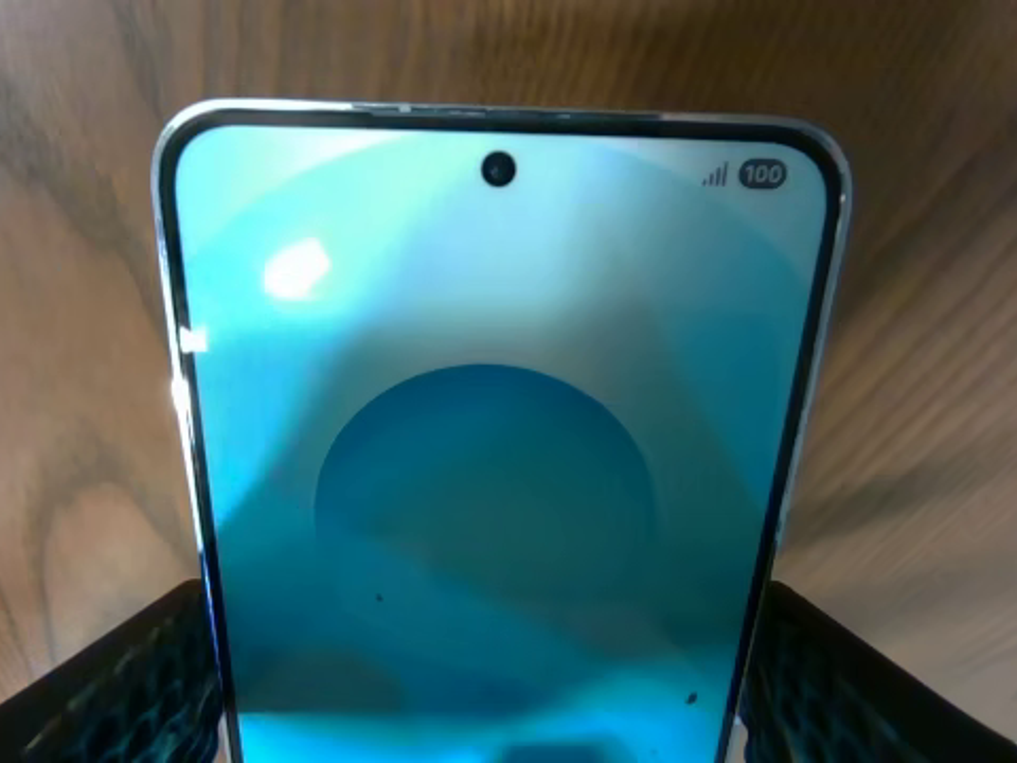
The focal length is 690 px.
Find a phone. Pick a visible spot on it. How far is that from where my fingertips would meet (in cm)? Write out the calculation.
Where the fingertips would meet: pixel (467, 627), depth ~ 9.5 cm
Phone: pixel (498, 295), depth ~ 7.4 cm
Ahead = object depth - fingertip depth = 7.4 - 9.5 = -2.1 cm
Right of the fingertips ~ 0.4 cm
Down from the fingertips ~ -4.3 cm
Total distance = sqrt(ahead**2 + right**2 + down**2) = sqrt((-2.1)**2 + 0.4**2 + (-4.3)**2) = 4.8 cm
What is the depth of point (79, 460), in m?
0.221
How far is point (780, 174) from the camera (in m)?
0.068
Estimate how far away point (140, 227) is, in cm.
16.6
